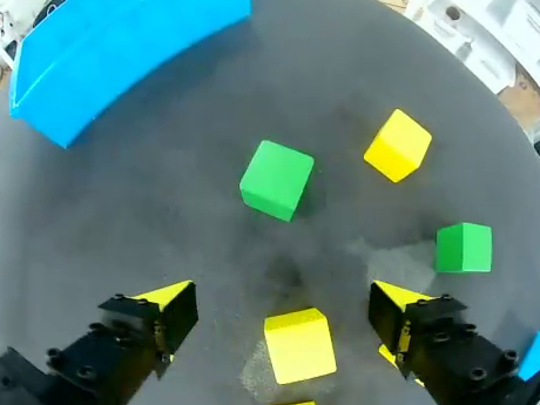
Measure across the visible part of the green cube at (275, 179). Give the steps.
True size ≈ 2.9 cm
Edge pixels: (247, 167), (303, 191)
Size in pixels = √((303 - 247)² + (191 - 167)²) = 61 px
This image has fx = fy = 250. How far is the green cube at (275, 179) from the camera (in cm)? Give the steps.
Distance from the camera = focal length · true size / size in pixels = 250 · 2.9 / 61 = 11.9 cm
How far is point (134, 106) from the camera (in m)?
0.156
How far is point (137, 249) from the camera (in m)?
0.129
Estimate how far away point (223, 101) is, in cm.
16.0
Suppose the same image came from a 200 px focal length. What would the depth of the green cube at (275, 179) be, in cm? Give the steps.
Distance from the camera = focal length · true size / size in pixels = 200 · 2.9 / 61 = 9.5 cm
